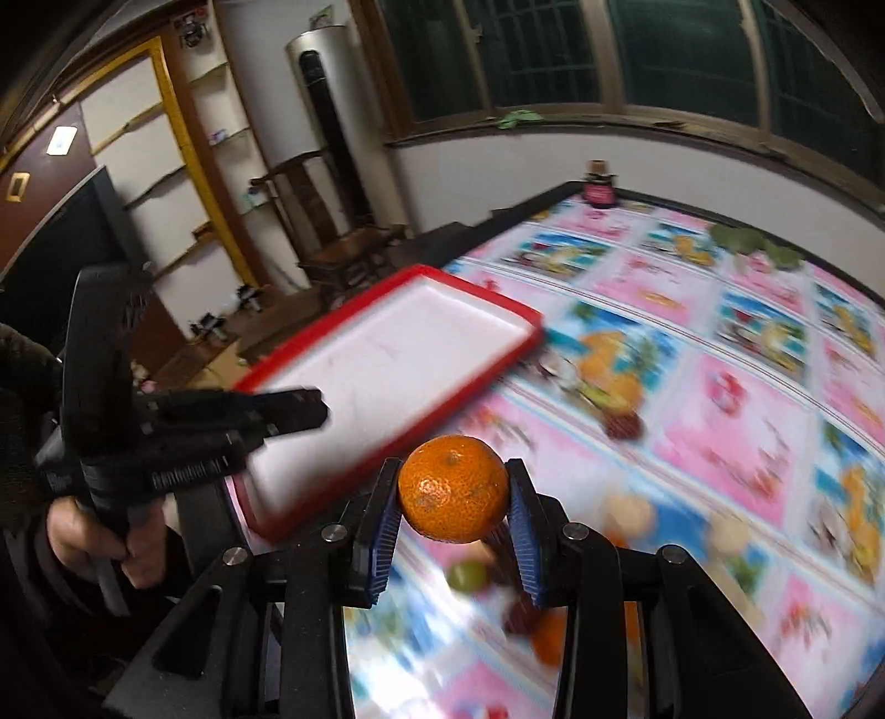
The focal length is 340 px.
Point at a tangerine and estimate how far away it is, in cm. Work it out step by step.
Location: (453, 483)
Edge pixels: (398, 489), (509, 489)
Span in pixels = 509 - 398 = 111 px
Real span ≈ 3.6 cm
Distance from the camera = focal length · real span / span in pixels = 340 · 3.6 / 111 = 11.0 cm
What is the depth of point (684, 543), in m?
0.156
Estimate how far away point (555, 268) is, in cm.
39.6
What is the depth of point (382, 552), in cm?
8.0
